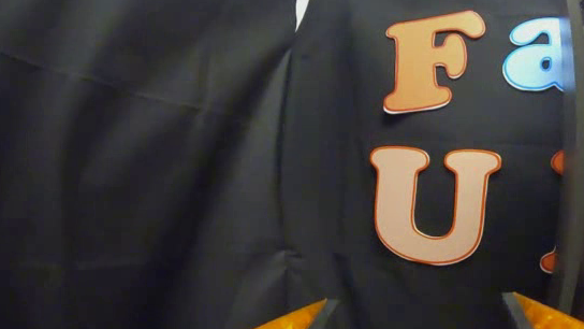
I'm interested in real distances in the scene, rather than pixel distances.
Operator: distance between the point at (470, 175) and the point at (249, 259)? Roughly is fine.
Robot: Roughly 24 in.
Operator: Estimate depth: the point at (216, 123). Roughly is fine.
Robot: Roughly 32 in.
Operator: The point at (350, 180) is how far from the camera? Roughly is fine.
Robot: Roughly 36 in.
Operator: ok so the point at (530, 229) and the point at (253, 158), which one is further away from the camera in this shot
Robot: The point at (253, 158).
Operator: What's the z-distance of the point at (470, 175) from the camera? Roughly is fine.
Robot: Roughly 28 in.
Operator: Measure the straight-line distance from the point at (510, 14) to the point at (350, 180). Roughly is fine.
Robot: Roughly 26 in.
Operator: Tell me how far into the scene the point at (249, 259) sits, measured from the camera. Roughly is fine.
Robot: Roughly 34 in.
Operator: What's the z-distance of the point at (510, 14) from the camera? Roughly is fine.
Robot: Roughly 26 in.
